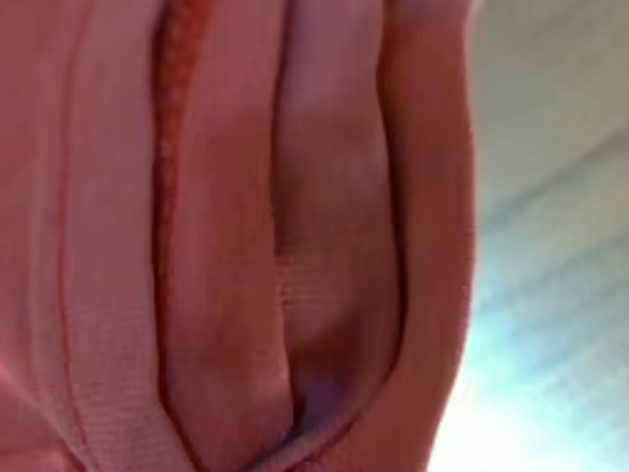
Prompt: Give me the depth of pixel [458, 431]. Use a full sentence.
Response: The estimated depth of pixel [458, 431] from the camera is 9 inches.

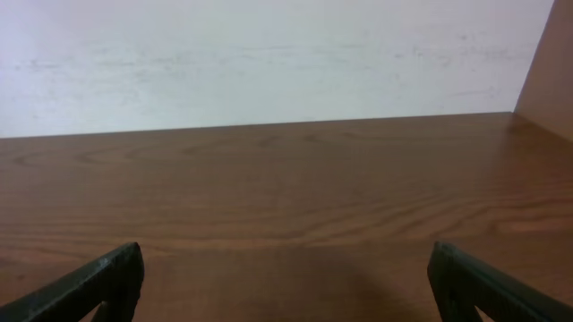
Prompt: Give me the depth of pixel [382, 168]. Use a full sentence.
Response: The estimated depth of pixel [382, 168] from the camera is 18 inches.

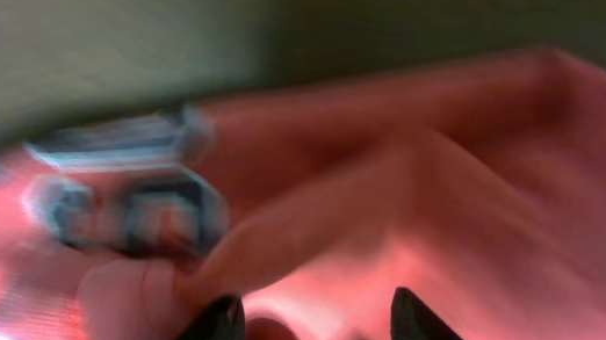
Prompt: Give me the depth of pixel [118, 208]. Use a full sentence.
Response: The estimated depth of pixel [118, 208] from the camera is 5 inches.

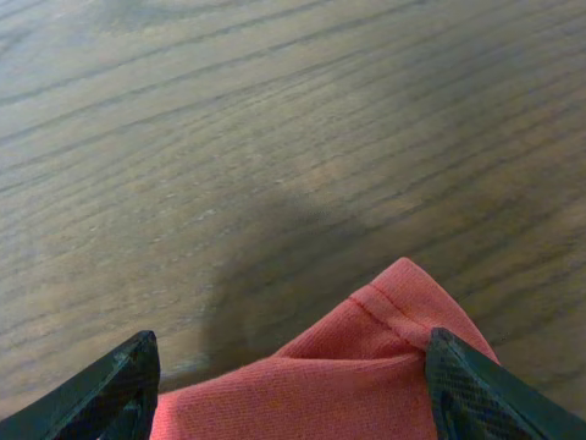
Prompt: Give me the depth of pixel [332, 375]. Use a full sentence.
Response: The estimated depth of pixel [332, 375] from the camera is 4 inches.

